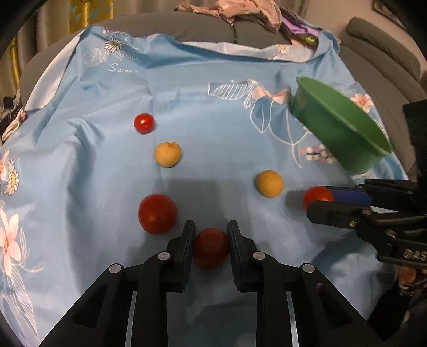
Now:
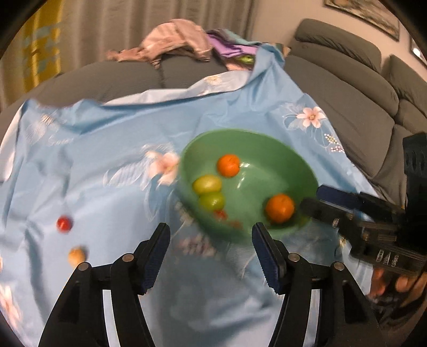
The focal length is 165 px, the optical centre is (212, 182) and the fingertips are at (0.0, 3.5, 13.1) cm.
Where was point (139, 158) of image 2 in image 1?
[242, 82]
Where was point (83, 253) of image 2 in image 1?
[179, 150]
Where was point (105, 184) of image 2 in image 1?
[208, 92]
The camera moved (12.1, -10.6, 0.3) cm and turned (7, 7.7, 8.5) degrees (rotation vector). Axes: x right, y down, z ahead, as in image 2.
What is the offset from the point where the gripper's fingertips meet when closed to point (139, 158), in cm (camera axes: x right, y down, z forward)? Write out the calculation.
Same point in image 1: (242, 82)
Lens distortion: too large to triangulate
Depth: about 26.7 cm
Right of the camera: about -12.9 cm
Down from the camera: about -4.3 cm
From the fingertips = (right, down, depth) - fingertips = (-12.9, -4.3, 26.7) - (0.0, 3.5, 13.1) = (-12.9, -7.8, 13.6) cm
Would the fingertips close on that exact spot? no
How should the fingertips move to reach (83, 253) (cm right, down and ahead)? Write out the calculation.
Same point in image 1: (179, 150)
Lens distortion: too large to triangulate
Depth: about 16.0 cm
Right of the camera: about -18.0 cm
Down from the camera: about 9.9 cm
From the fingertips = (right, down, depth) - fingertips = (-18.0, 9.9, 16.0) - (0.0, 3.5, 13.1) = (-18.0, 6.4, 2.9) cm
Would the fingertips close on that exact spot? no
